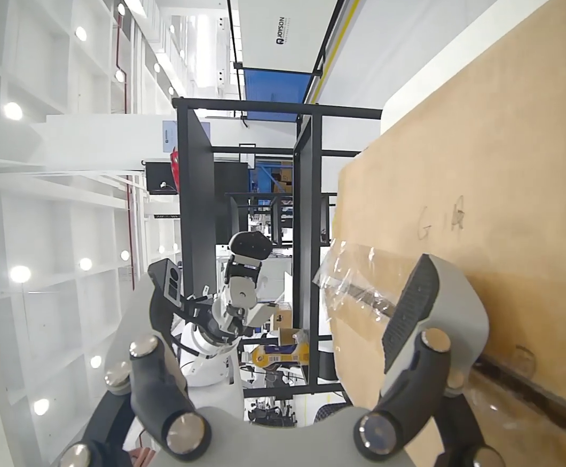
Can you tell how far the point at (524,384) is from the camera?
0.07 m

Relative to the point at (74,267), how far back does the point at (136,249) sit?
0.90 m

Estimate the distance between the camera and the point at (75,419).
3.51 m

